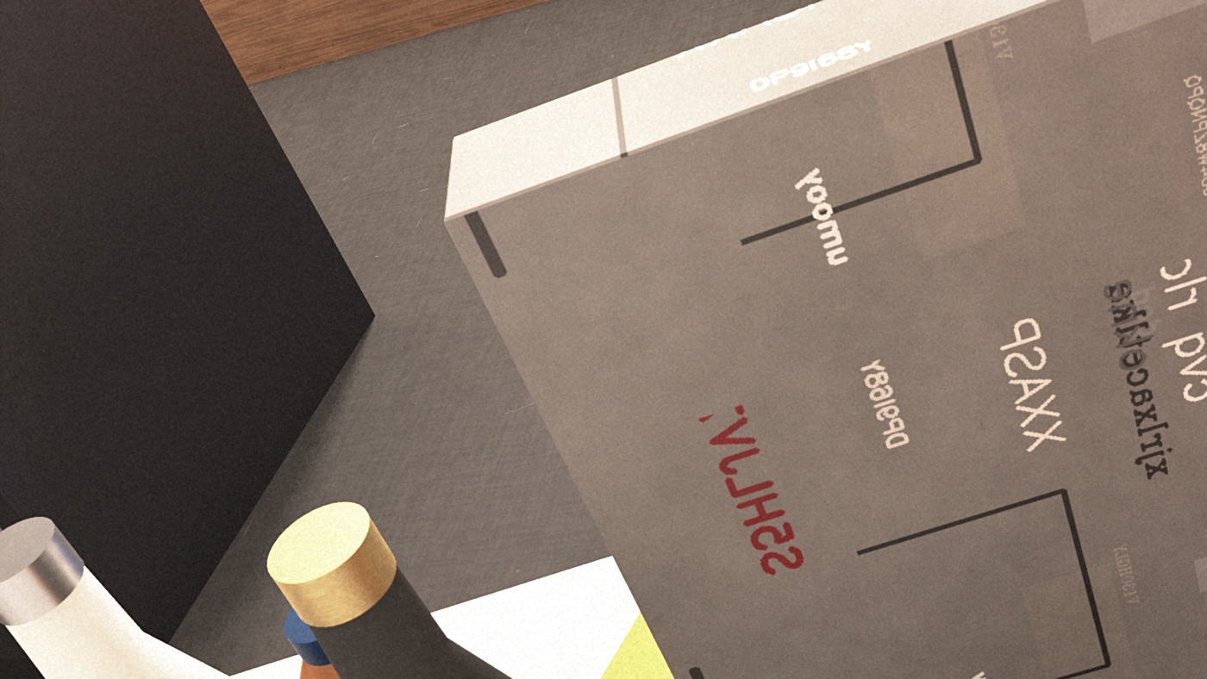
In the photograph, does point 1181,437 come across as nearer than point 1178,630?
Yes

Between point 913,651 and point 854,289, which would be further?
point 913,651

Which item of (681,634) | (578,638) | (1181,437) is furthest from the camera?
(578,638)

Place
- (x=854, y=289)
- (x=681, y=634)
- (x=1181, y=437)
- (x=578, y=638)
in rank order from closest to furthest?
(x=854, y=289) → (x=1181, y=437) → (x=681, y=634) → (x=578, y=638)

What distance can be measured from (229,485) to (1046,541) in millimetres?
531

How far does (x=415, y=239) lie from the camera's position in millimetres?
1061

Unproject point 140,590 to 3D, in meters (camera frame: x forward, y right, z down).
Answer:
(0.758, -0.246, 0.133)

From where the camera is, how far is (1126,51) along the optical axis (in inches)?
13.76

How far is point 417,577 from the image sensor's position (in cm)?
73.9

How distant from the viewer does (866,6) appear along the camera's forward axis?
377 mm

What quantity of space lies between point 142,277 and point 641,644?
0.37 m

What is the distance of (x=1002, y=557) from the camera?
43.9 centimetres

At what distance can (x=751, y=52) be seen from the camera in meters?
0.38

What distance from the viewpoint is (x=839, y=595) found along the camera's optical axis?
44.5 cm

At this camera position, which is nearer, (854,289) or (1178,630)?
(854,289)

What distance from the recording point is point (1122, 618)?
0.46m

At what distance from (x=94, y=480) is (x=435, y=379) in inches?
8.85

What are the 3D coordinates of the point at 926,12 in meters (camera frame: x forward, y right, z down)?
(0.361, 0.082, -0.083)

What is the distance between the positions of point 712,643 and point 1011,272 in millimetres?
154

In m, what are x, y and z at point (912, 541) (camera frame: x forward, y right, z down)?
(0.434, 0.094, 0.061)

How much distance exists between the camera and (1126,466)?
421 millimetres

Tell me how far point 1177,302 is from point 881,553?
0.11m

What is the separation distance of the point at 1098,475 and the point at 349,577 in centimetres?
22.0
